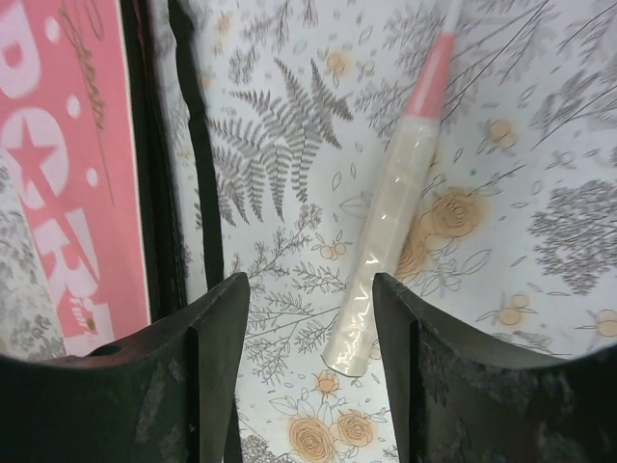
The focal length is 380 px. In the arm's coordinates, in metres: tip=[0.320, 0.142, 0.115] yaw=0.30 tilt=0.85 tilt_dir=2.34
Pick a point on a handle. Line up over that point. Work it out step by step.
Handle: at (386, 241)
Where the gripper would land: (375, 250)
Gap right in the picture ≈ 0.007 m
Gap up in the picture ≈ 0.006 m
Picture right, in the arm's axes = (cos(yaw), sin(yaw)) = (cos(0.30), sin(0.30)) = (0.955, 0.296)
Picture up, in the arm's axes = (-sin(yaw), cos(yaw)) = (-0.296, 0.955)
Move = gap right * picture right + gap up * picture up = 0.007 * (0.955, 0.296) + 0.006 * (-0.296, 0.955) = (0.005, 0.008) m
Goal = tip + move = (0.320, 0.142) + (0.005, 0.008) = (0.325, 0.150) m
Length of the move = sqrt(0.005^2 + 0.008^2) = 0.009 m
Lined up before the move (within 0.02 m)? 0.009 < 0.02, so yes
